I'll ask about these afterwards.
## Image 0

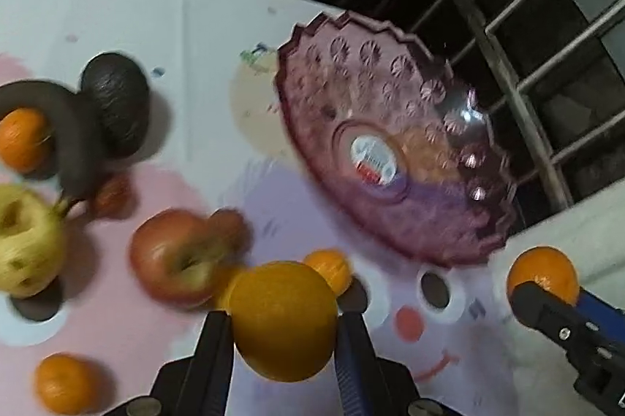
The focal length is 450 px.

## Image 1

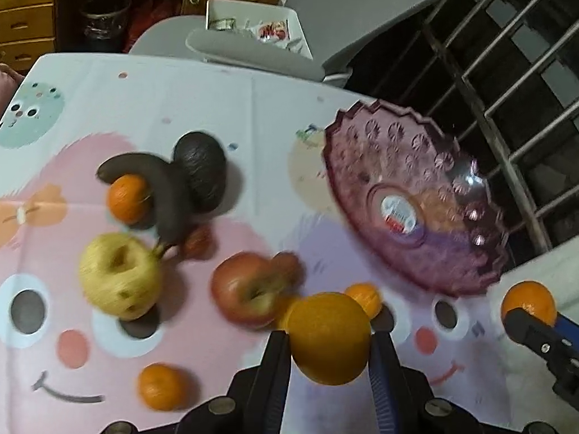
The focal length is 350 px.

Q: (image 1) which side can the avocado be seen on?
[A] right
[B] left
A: B
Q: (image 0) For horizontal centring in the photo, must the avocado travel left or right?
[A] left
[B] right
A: B
